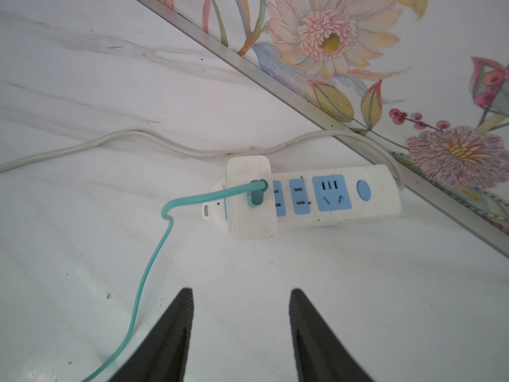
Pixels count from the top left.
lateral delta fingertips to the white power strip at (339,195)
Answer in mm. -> Estimate: 93 millimetres to the right.
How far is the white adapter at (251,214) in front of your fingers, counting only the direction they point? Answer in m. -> 0.050 metres ahead.
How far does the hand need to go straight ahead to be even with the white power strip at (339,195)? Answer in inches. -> 4.6 inches in the pointing direction.
